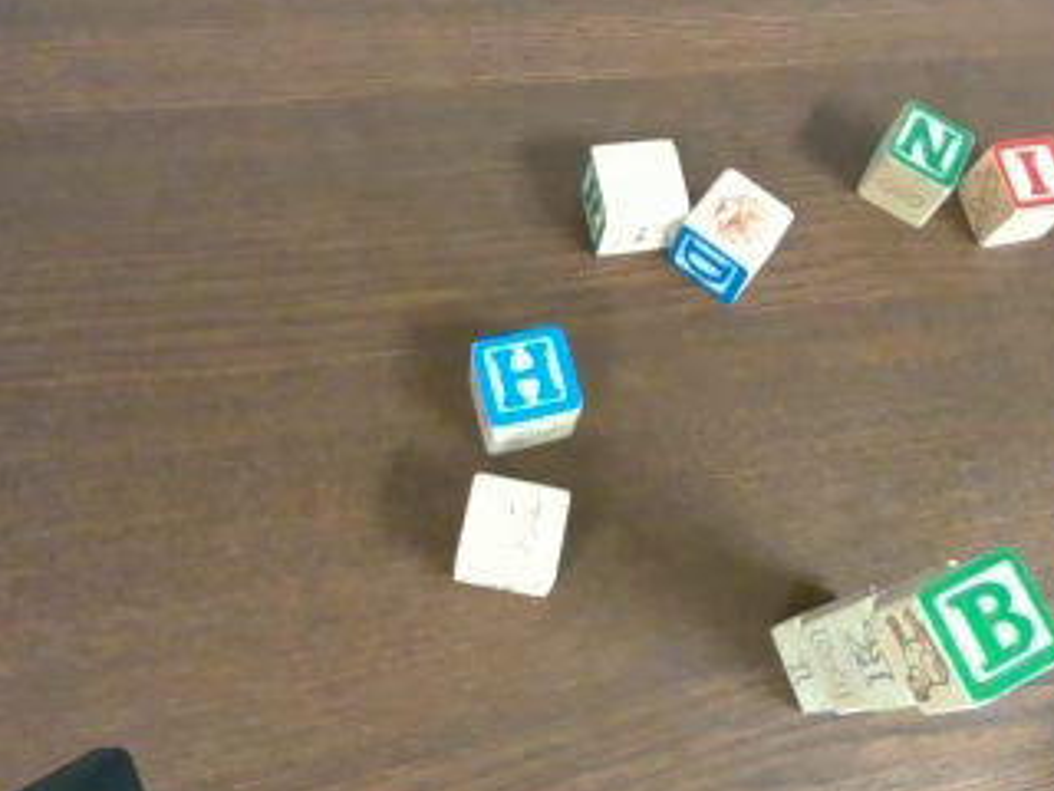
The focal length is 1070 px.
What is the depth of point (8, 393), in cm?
33.9
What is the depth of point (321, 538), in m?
0.345
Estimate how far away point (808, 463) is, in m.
0.390
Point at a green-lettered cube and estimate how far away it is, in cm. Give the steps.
Position in the image: (927, 146)
Endpoints: (890, 214), (945, 116)
Apparent size = √((945 − 890)² + (214 − 116)²) = 112 px
Actual size ≈ 4.2 cm
Distance = focal length × actual size ÷ apparent size = 1070 × 4.2 ÷ 112 = 40.1 cm
